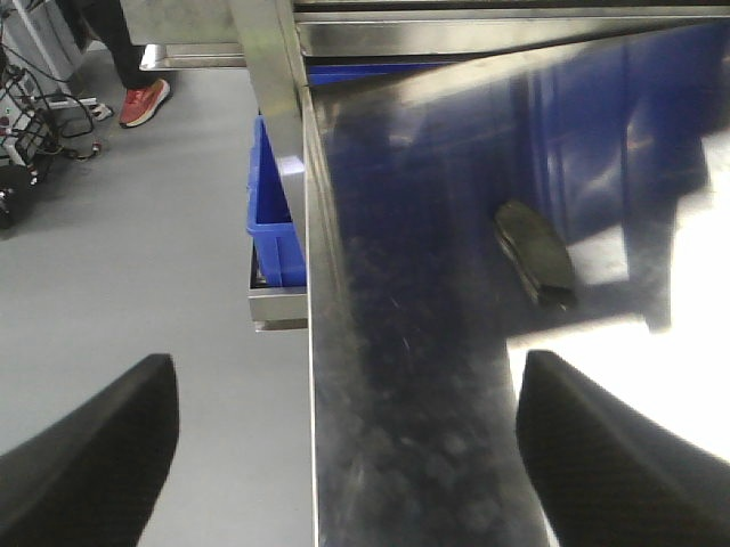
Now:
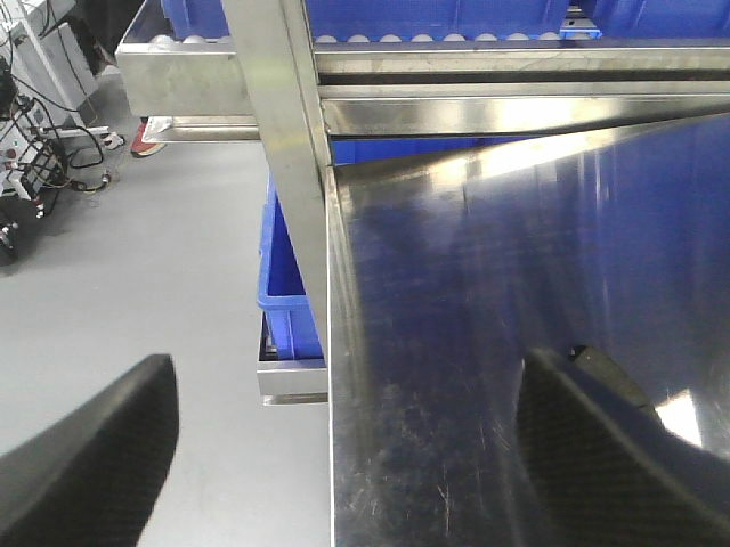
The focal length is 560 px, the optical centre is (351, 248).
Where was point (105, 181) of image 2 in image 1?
[95, 150]
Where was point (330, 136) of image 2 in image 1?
[305, 58]
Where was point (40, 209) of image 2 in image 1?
[34, 175]
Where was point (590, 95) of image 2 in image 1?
[527, 18]
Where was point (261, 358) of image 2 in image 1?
[252, 286]
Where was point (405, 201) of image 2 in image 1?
[372, 108]
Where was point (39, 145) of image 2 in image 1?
[31, 113]
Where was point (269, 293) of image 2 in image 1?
[258, 221]
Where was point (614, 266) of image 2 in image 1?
[538, 146]
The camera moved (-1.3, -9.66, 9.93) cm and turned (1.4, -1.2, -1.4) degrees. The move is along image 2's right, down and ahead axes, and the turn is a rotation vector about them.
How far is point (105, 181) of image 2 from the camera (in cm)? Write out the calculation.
Same point in image 1: (95, 150)
Lens distortion: small
With the camera's turn undone = (95, 150) rotated by (-1.4, 1.2, 1.4) degrees = (112, 159)
Shift in y = 159 − 181 = -22 px
Pixels from centre = 159 − 248 = -89 px
Depth = (focal length × move down − pixels from centre × move ahead) / shift = (560 × (-9.66) − (-89) × 9.93) / (-22) = (-5409.6 − (-883.77)) / (-22) = -4525.83 / (-22) = 205.7 cm
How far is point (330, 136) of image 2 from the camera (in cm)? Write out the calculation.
Same point in image 1: (305, 58)
Lens distortion: small
With the camera's turn undone = (305, 58) rotated by (-1.4, 1.2, 1.4) degrees = (322, 72)
Shift in y = 72 − 136 = -64 px
Pixels from centre = 72 − 248 = -176 px
Depth = (focal length × move down − pixels from centre × move ahead) / shift = (560 × (-9.66) − (-176) × 9.93) / (-64) = (-5409.6 − (-1747.68)) / (-64) = -3661.92 / (-64) = 57.2 cm
